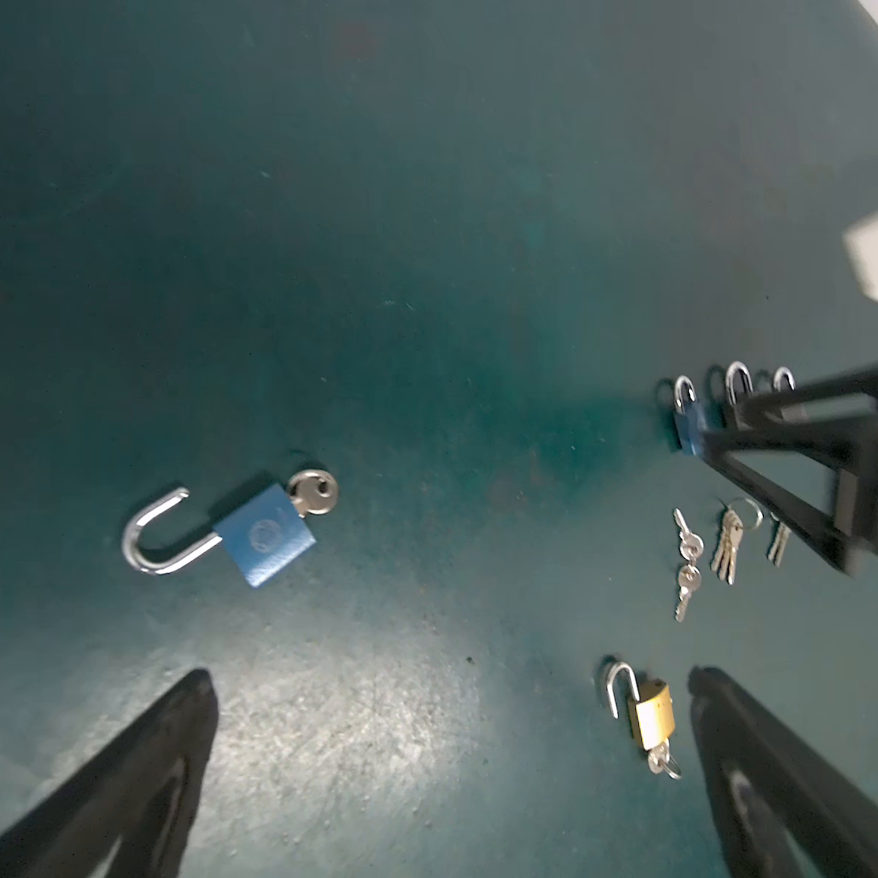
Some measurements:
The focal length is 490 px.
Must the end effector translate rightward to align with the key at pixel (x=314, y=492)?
no
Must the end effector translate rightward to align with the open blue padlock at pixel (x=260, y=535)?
no
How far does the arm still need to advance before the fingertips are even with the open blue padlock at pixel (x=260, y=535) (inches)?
3 inches
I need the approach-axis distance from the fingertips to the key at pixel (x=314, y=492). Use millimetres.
89 millimetres
